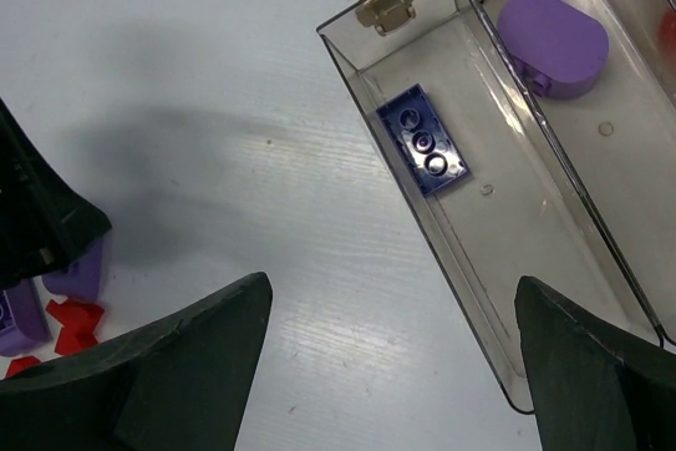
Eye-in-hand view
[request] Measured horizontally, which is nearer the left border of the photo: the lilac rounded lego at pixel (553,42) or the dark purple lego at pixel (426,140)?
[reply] the dark purple lego
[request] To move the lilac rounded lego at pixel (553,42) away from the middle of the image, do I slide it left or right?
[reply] right
